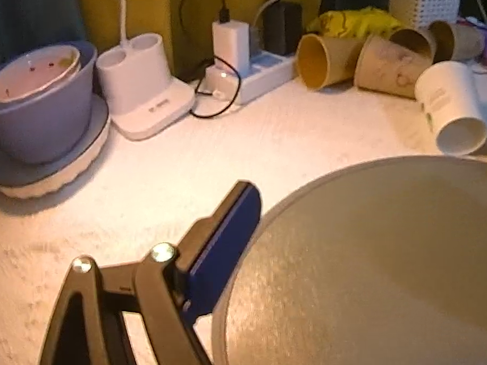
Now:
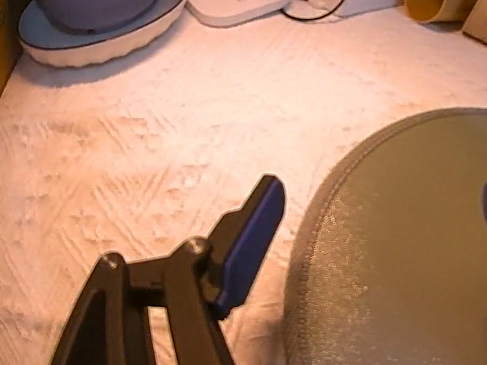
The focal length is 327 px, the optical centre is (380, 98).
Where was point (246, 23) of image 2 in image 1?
[163, 131]
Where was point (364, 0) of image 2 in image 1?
[260, 83]
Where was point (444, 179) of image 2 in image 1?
[334, 236]
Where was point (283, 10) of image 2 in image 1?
[191, 111]
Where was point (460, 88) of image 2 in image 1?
[352, 146]
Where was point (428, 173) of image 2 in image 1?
[319, 234]
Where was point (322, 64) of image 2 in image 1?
[227, 155]
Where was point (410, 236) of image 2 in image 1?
[305, 290]
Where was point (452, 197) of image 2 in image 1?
[342, 250]
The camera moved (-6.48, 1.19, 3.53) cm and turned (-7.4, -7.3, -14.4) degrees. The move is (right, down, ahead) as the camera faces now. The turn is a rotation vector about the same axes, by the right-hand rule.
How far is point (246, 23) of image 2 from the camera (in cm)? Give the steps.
In image 1: (163, 131)
Lens distortion: too large to triangulate
Depth ~ 28.1 cm
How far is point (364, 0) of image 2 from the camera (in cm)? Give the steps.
In image 1: (260, 83)
Lens distortion: too large to triangulate
Depth ~ 34.9 cm
